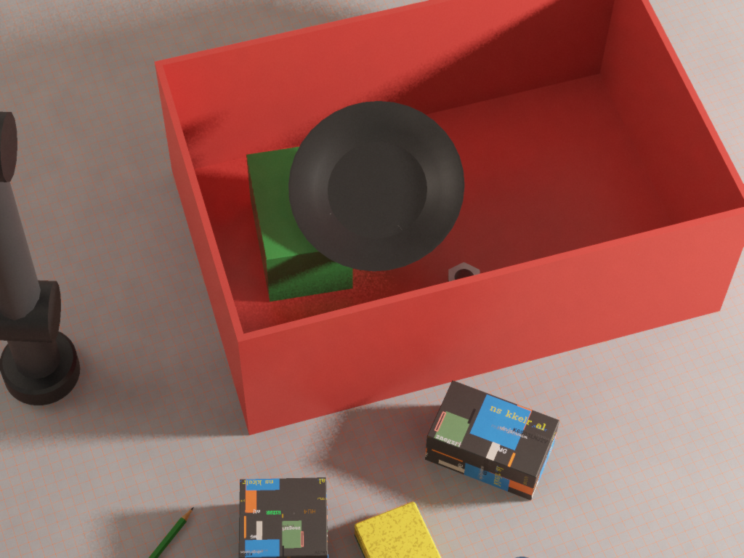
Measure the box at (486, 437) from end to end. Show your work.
Physical span: about 13.5 cm
Edges: (435, 418), (546, 460)
Apparent span = sqrt((546 - 435)^2 + (460 - 418)^2) = 119 px
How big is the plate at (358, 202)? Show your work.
Physical span: about 20.8 cm
Edges: (315, 247), (437, 124)
Apparent span = sqrt((437 - 315)^2 + (247 - 124)^2) = 173 px
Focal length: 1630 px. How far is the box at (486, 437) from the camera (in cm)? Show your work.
Distance = focal length * physical span / apparent span = 1630 * 13.5 / 119 = 184.9 cm
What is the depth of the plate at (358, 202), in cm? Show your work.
Distance = focal length * physical span / apparent span = 1630 * 20.8 / 173 = 196.0 cm
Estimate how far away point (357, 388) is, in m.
1.90
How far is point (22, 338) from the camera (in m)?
1.82
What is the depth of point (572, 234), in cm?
207.2
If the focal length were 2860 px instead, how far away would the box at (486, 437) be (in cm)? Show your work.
Distance = focal length * physical span / apparent span = 2860 * 13.5 / 119 = 324.5 cm
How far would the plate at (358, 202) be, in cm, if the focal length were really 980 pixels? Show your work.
Distance = focal length * physical span / apparent span = 980 * 20.8 / 173 = 117.8 cm
